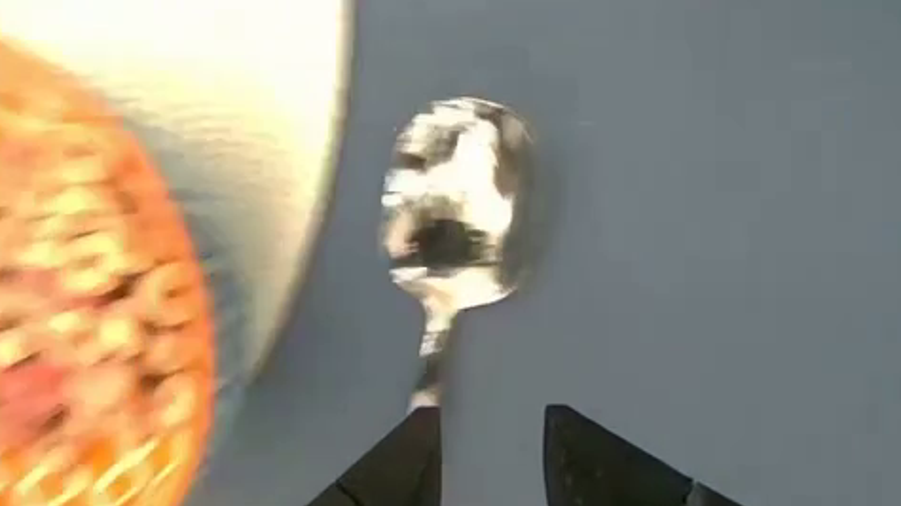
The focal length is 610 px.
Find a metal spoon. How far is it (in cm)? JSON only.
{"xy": [458, 196], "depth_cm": 16.6}
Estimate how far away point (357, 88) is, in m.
0.169
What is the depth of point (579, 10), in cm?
15.6
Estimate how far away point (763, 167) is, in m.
0.159
